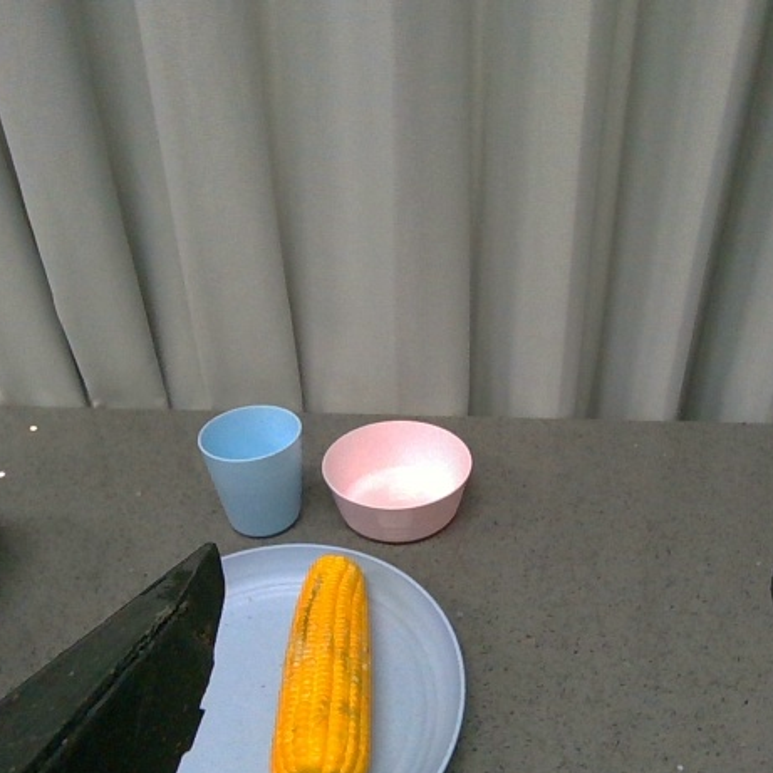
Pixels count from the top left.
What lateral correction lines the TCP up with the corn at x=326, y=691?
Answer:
left 2.5 in
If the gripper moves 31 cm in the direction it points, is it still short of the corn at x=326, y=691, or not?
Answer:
no
